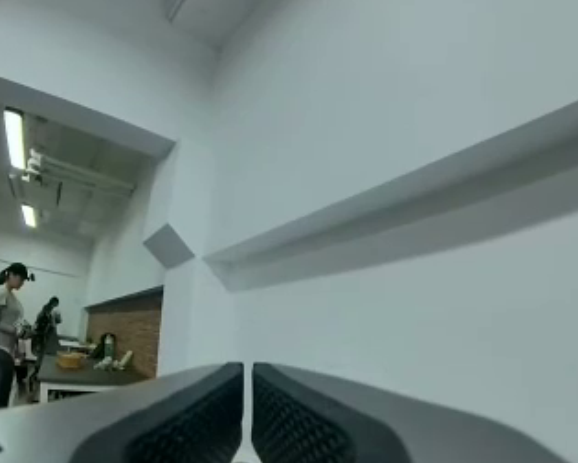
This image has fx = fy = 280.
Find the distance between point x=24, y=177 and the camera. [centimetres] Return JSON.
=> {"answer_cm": 274.1}
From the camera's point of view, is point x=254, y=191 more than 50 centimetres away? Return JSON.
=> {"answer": true}
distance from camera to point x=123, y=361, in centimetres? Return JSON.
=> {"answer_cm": 228.4}
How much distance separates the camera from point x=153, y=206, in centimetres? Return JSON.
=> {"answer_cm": 149.2}
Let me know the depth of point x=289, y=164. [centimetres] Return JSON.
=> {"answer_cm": 95.6}
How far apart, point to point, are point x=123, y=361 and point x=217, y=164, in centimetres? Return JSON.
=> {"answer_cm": 222.4}
